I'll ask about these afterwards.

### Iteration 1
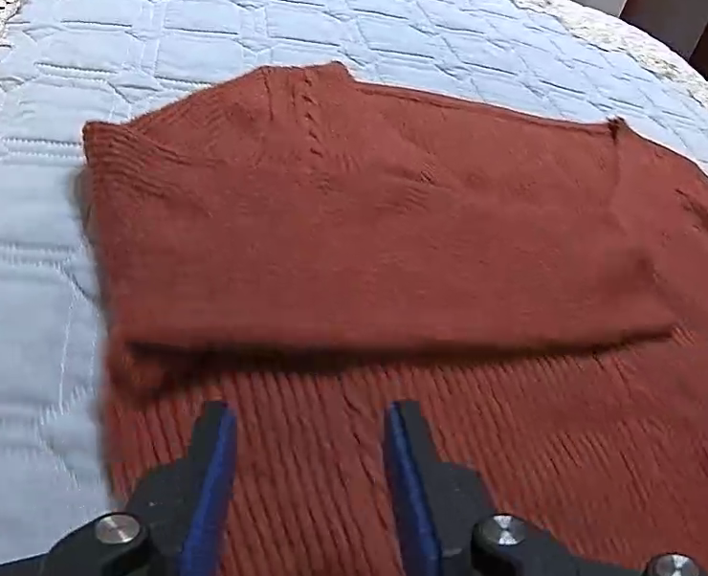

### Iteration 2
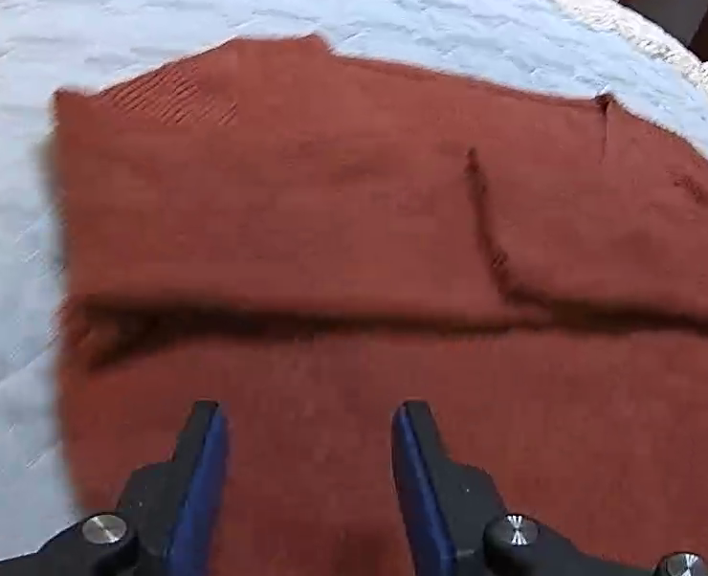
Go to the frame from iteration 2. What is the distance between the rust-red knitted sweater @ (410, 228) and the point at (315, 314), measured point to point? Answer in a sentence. The real-world distance between the rust-red knitted sweater @ (410, 228) and the point at (315, 314) is approximately 58 millimeters.
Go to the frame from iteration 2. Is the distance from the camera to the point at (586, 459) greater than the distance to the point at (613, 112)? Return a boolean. False
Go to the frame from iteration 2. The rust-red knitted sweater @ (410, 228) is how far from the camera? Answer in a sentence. The range from the camera to the rust-red knitted sweater @ (410, 228) is 209 millimeters.
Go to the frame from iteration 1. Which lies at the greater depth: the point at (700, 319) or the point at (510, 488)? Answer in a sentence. For the point at (700, 319) versus the point at (510, 488), the deeper object is the point at (700, 319).
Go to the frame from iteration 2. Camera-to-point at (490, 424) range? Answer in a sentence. Looking through the camera, the point at (490, 424) is about 163 millimeters away.
